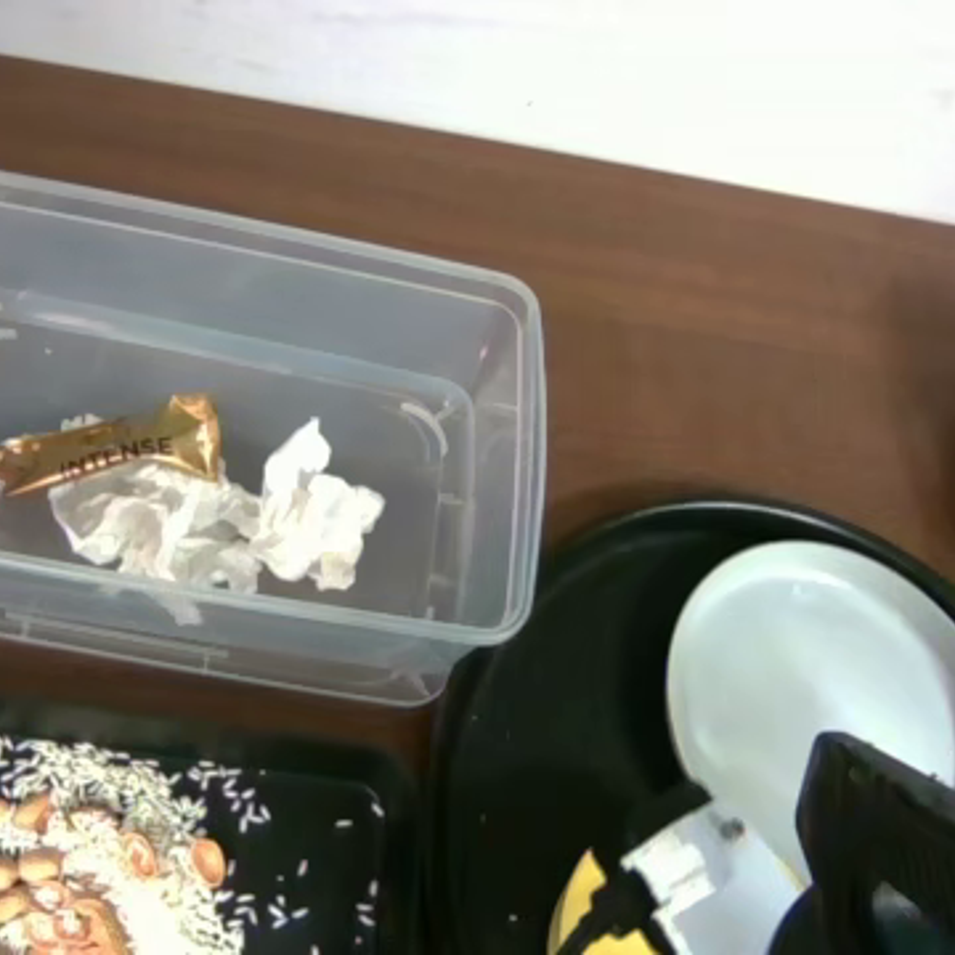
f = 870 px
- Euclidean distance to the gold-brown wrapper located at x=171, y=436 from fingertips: 330 millimetres.
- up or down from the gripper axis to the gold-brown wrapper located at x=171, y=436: Down.
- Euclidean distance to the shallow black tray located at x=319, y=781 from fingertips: 318 millimetres.
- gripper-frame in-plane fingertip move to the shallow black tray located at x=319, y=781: 32 millimetres to the left / 225 millimetres down.
